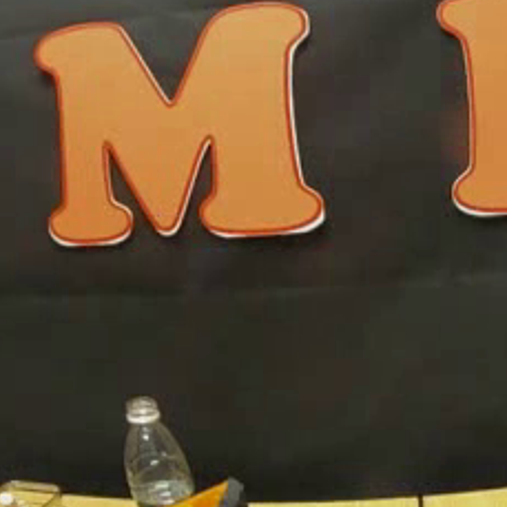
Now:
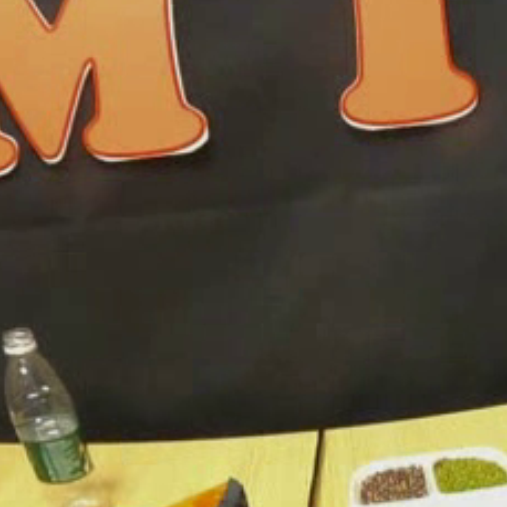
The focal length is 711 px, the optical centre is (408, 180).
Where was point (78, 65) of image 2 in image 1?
[197, 141]
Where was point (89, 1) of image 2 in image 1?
[209, 78]
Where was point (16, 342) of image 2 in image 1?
[139, 411]
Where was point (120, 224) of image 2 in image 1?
[233, 296]
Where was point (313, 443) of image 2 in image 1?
out of view
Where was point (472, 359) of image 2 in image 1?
out of view
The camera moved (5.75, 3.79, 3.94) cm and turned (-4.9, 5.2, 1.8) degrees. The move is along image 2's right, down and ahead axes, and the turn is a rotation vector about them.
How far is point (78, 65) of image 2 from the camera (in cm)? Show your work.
Match in image 1: (197, 141)
Lens distortion: too large to triangulate
Depth by eye ≈ 79.1 cm
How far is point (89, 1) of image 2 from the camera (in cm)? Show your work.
Match in image 1: (209, 78)
Lens distortion: too large to triangulate
Depth by eye ≈ 78.8 cm
